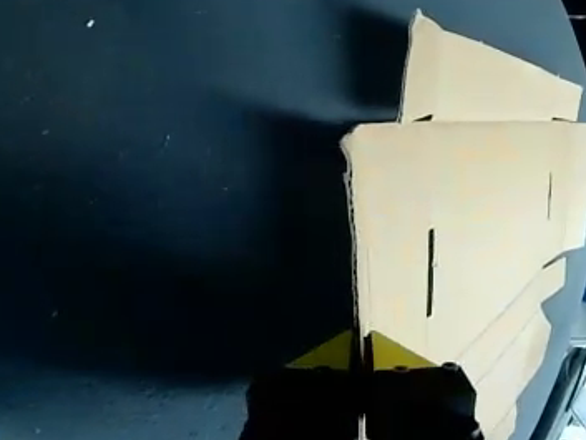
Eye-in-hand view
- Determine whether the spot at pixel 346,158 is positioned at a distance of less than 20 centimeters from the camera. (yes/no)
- Yes
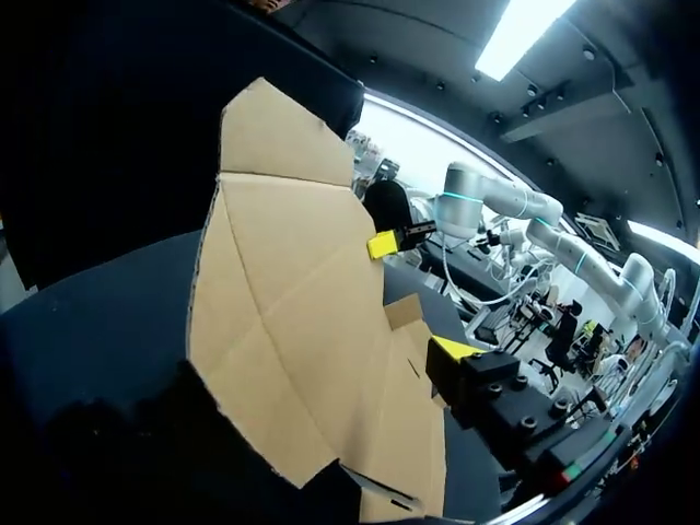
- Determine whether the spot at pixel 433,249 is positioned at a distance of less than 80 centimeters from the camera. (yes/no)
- No
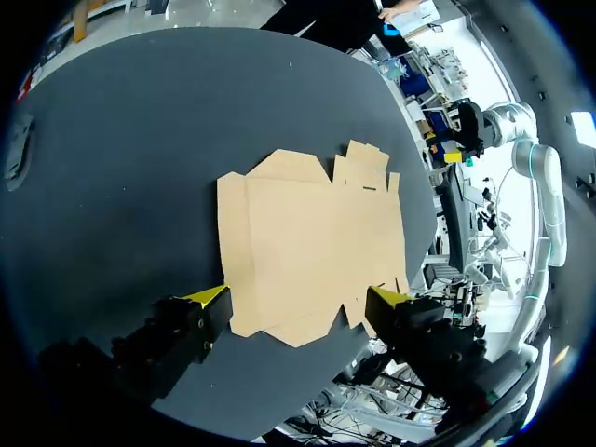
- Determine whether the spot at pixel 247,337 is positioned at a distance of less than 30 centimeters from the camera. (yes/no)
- Yes
